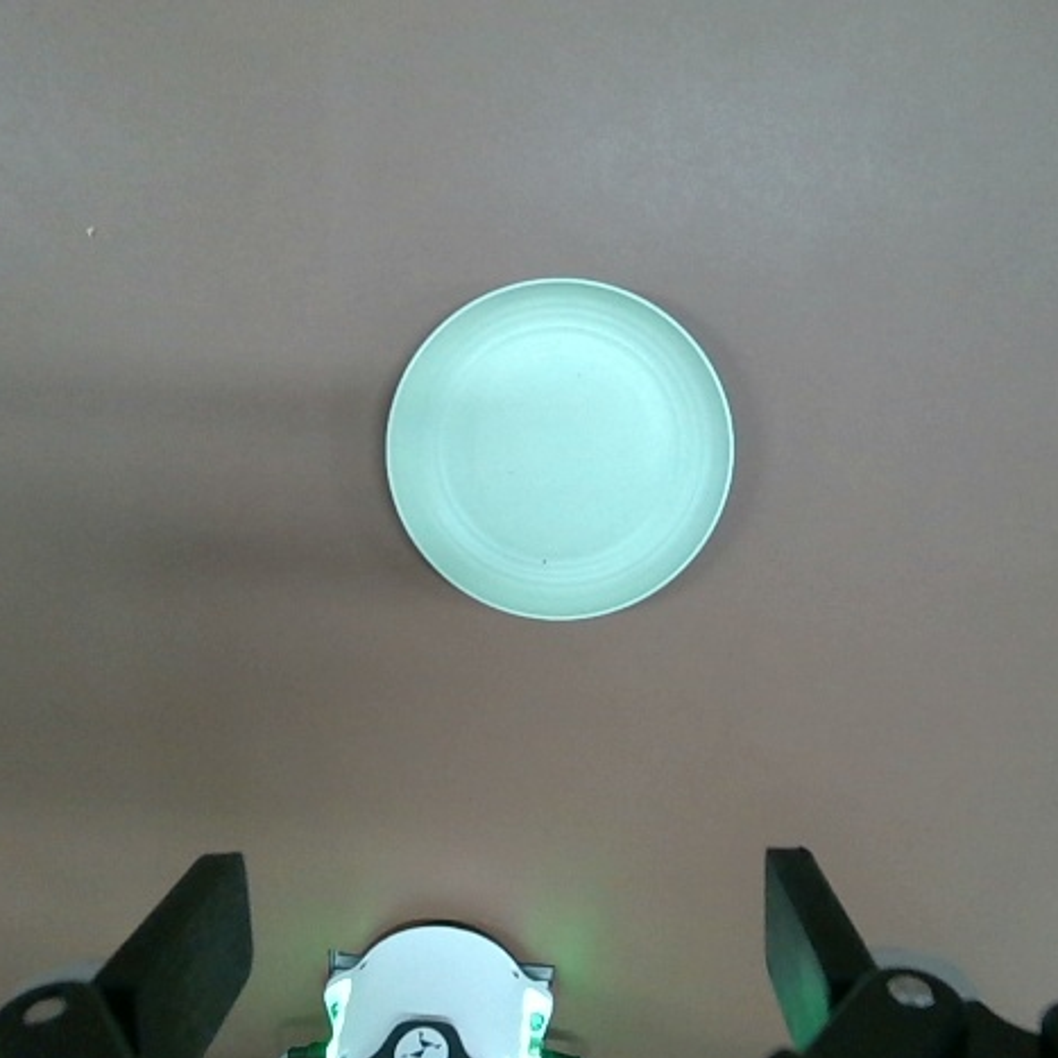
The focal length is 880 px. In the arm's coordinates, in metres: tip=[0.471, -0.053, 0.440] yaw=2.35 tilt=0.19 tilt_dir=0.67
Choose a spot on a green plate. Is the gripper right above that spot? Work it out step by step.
Green plate: at (560, 449)
Going straight down, the gripper lands at: (554, 439)
Gap right in the picture ≈ 0.004 m
Gap up in the picture ≈ -0.007 m
Picture right, in the arm's axes = (cos(yaw), sin(yaw)) = (cos(2.35), sin(2.35)) = (-0.703, 0.711)
Picture up, in the arm's axes = (-sin(yaw), cos(yaw)) = (-0.711, -0.703)
Move = gap right × picture right + gap up × picture up = 0.004 × (-0.703, 0.711) + (-0.007) × (-0.711, -0.703) = (0.002, 0.008) m
New position = tip + move = (0.471, -0.053) + (0.002, 0.008) = (0.473, -0.045) m
Length of the move = √(0.002² + 0.008²) = 0.008 m
Lined up (within 0.02 m)? 0.008 < 0.02, so yes
